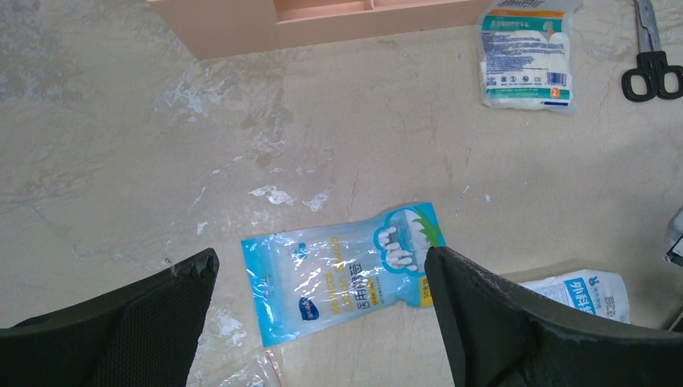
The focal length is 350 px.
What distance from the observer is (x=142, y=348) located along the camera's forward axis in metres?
0.092

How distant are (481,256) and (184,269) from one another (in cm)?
26.9

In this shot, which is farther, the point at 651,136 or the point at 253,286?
the point at 651,136

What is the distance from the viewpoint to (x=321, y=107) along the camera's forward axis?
1.046 feet

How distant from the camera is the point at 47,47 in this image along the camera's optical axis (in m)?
0.312

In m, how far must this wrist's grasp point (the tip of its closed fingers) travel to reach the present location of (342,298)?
0.158

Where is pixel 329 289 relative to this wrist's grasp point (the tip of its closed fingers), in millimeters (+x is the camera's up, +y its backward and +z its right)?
(-54, -146, -7)

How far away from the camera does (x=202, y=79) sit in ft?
1.037

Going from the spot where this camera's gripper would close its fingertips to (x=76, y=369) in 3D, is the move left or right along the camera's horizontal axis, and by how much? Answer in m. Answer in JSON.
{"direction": "left", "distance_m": 0.048}

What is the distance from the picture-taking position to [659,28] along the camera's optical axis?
33.6cm

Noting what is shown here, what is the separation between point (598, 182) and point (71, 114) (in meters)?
0.492

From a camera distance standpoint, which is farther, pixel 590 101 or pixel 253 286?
pixel 590 101

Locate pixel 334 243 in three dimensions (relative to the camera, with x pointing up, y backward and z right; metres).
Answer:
(-0.040, -0.301, -0.010)

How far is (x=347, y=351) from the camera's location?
30.7cm

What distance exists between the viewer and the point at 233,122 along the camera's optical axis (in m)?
0.315

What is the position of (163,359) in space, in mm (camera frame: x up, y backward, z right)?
(-49, -103, -55)

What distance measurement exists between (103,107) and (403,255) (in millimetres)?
300

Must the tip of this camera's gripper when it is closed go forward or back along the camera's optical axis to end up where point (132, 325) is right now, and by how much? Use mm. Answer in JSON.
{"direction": "back", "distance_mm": 60}

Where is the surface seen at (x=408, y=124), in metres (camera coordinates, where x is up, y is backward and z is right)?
(0.067, -0.321, 0.058)

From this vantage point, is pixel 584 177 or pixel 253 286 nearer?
pixel 253 286

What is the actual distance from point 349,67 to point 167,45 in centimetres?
16.9

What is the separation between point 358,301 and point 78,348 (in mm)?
238

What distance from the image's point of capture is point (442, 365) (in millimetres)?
309

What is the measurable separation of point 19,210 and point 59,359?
0.332m

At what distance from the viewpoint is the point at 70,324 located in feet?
0.233
